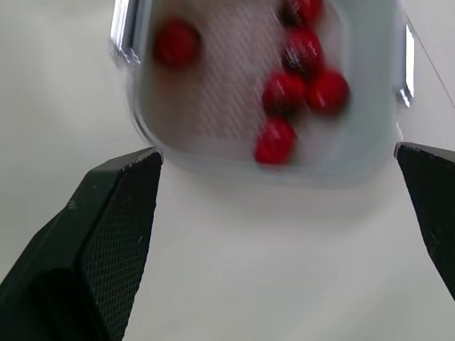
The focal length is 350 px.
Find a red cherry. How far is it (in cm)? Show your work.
Position in the image: (276, 140)
Opposite edges: (269, 163), (283, 120)
Span in the image = √((283 - 269)² + (163 - 120)²) = 45 px
True span ≈ 3.0 cm
Depth = focal length × true span / span in the image = 350 × 3.0 / 45 = 23.3 cm
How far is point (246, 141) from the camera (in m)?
0.236
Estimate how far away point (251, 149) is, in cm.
23.5
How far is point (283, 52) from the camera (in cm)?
24.7
